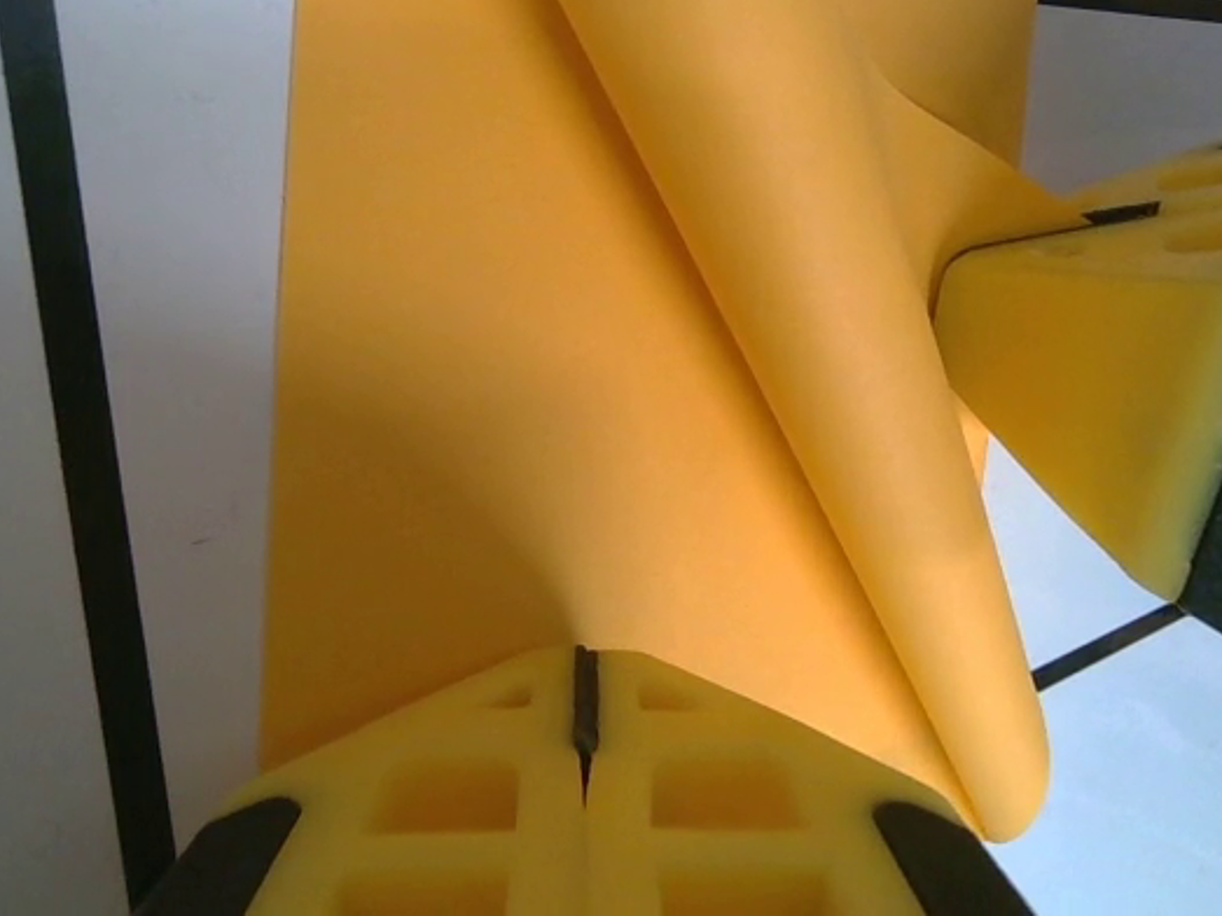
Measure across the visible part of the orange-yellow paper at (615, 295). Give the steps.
Real span: about 6.3 cm
Edge pixels: (285, 279), (924, 311)
Apparent span = sqrt((924 - 285)^2 + (311 - 279)^2) = 640 px
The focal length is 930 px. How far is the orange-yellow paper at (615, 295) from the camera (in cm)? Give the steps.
Distance = focal length * real span / apparent span = 930 * 6.3 / 640 = 9.2 cm
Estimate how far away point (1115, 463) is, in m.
0.09
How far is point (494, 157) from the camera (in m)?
0.09
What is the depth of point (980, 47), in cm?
12.1
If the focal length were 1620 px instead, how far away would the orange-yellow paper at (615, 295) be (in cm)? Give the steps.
Distance = focal length * real span / apparent span = 1620 * 6.3 / 640 = 15.9 cm
